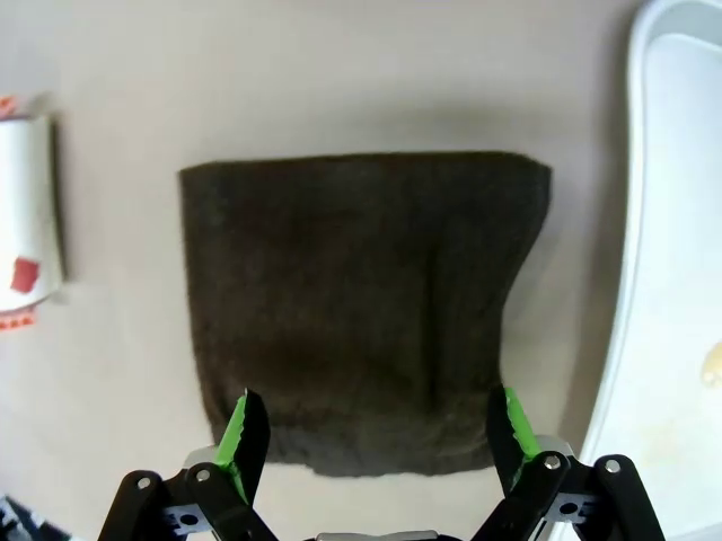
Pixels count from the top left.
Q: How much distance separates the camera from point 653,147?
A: Its depth is about 0.142 m.
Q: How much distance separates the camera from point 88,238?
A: Its depth is about 0.208 m.
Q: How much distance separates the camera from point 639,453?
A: Its depth is about 0.183 m.
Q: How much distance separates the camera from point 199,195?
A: Its depth is about 0.183 m.
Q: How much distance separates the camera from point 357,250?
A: Its depth is about 0.173 m.
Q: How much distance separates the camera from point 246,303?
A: Its depth is about 0.192 m.
